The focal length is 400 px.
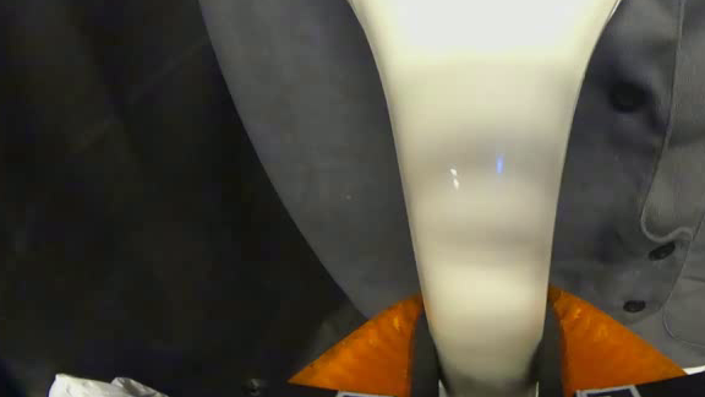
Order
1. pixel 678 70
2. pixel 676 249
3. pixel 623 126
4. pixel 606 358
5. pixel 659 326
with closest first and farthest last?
1. pixel 606 358
2. pixel 678 70
3. pixel 623 126
4. pixel 676 249
5. pixel 659 326

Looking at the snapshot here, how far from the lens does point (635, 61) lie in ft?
0.370

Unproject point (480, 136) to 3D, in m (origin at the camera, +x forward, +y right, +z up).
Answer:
(0.096, 0.032, 0.018)

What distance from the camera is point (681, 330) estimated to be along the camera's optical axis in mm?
203

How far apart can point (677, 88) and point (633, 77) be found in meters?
0.020

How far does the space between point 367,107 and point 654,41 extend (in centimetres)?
13.6

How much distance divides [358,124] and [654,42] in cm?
14.7

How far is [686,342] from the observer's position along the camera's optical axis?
0.208 meters

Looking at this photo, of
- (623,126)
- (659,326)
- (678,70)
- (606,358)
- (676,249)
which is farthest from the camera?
(659,326)

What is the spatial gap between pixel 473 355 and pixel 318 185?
162mm

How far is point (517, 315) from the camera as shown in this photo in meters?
0.103

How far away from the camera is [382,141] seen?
205 mm

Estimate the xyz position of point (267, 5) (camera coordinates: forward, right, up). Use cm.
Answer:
(18.0, -5.1, 10.6)

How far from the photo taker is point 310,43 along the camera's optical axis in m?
0.184

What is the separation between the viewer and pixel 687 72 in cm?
10.4

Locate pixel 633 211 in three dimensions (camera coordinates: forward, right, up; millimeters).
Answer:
(161, 134, -13)

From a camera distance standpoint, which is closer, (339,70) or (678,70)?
(678,70)

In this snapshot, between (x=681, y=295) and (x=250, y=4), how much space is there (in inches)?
12.69

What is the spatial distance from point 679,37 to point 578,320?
12.2 cm

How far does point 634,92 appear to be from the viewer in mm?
122

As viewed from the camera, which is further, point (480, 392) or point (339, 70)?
point (339, 70)

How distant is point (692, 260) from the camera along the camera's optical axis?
0.163 meters

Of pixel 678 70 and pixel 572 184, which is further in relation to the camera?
pixel 572 184
